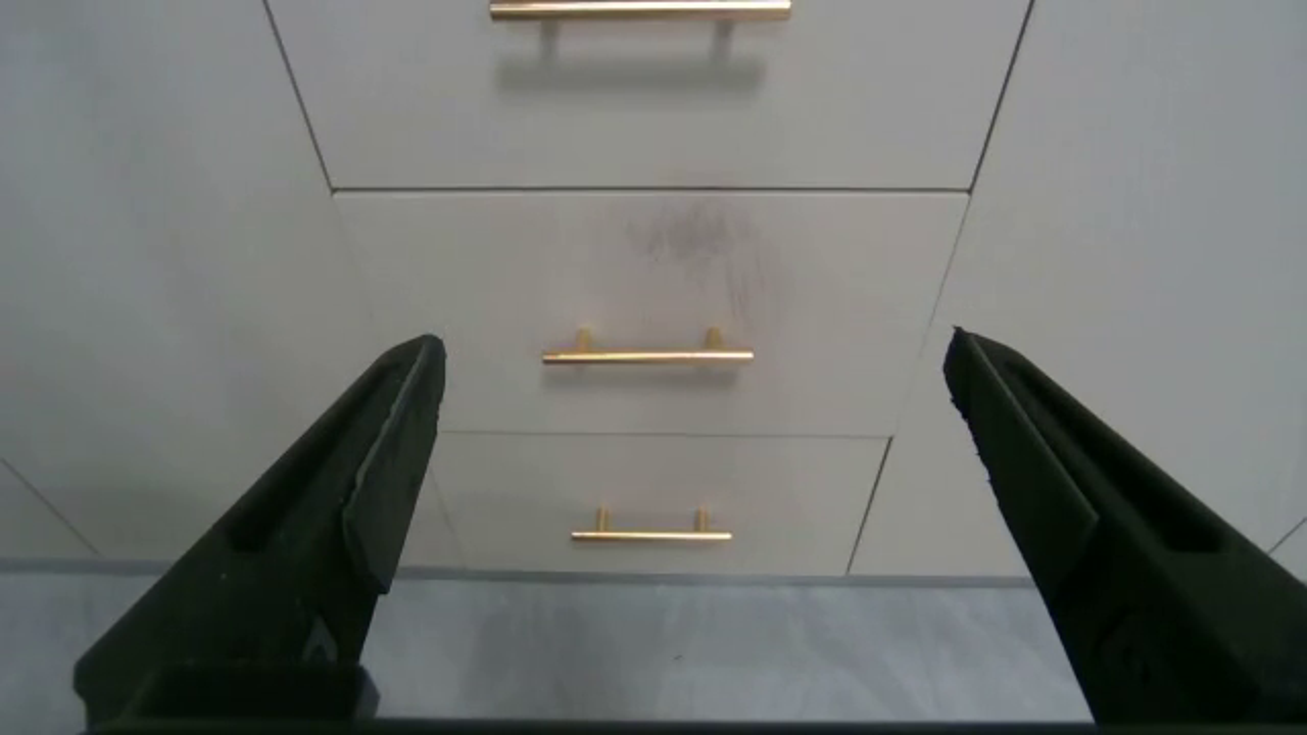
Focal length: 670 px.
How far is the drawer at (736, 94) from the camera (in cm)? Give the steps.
Real size ~ 39.0 cm
Edges: (303, 94), (997, 94)
Apparent size = 997 - 303 = 694 px
Depth = focal length * real size / apparent size = 670 * 39.0 / 694 = 37.7 cm
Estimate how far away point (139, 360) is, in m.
0.531
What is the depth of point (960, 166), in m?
0.403
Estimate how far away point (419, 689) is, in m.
0.690
